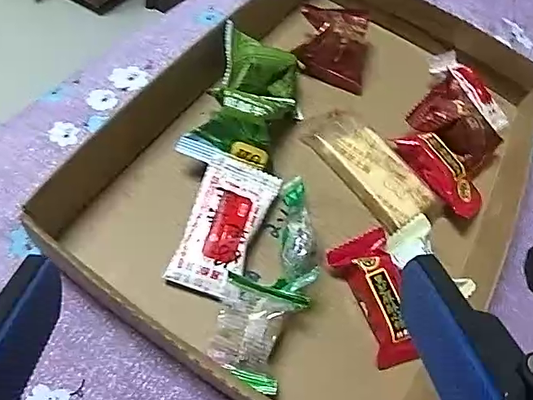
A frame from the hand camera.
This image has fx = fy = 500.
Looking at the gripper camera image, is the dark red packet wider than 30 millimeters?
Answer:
yes
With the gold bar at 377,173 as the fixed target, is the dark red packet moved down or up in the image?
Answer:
down
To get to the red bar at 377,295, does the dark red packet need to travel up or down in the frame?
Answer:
down
